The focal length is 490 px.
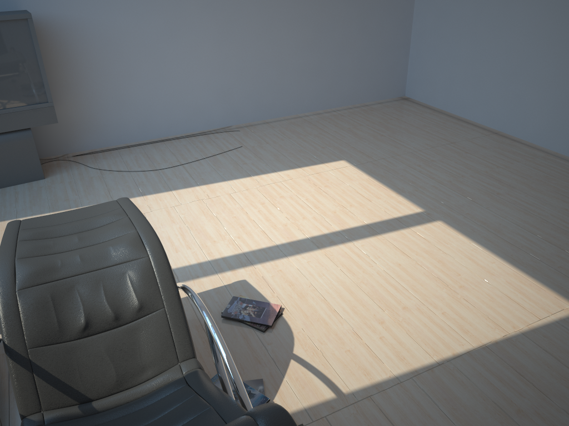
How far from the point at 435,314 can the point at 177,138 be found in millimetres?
3684

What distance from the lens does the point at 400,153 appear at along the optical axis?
5074mm

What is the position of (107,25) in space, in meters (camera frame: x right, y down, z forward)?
(-1.71, -1.82, 4.77)

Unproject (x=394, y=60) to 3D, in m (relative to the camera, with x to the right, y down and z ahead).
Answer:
(1.45, -2.00, 6.46)

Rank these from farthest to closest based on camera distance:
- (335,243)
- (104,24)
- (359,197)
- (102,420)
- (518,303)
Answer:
(104,24)
(359,197)
(335,243)
(518,303)
(102,420)

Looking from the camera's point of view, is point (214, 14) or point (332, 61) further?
point (332, 61)

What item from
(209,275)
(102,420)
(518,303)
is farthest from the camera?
(209,275)

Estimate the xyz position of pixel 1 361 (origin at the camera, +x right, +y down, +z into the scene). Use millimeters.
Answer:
(-1498, 791, 2612)

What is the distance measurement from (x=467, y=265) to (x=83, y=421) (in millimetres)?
2500

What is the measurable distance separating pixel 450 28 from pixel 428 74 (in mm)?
654

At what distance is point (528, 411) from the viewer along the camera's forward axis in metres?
2.28

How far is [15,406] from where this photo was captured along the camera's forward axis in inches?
92.9

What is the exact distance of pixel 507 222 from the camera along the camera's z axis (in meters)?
3.80

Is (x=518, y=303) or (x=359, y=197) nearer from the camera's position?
(x=518, y=303)

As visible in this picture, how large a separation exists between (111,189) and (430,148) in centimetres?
322

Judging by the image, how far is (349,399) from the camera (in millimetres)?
2362

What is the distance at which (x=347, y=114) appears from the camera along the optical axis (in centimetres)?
624

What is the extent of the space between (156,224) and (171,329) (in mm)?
1849

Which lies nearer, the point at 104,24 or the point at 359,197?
the point at 359,197

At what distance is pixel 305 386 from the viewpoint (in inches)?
95.7

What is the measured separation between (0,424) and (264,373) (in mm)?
1222

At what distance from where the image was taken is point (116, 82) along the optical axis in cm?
504

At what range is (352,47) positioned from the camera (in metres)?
6.09
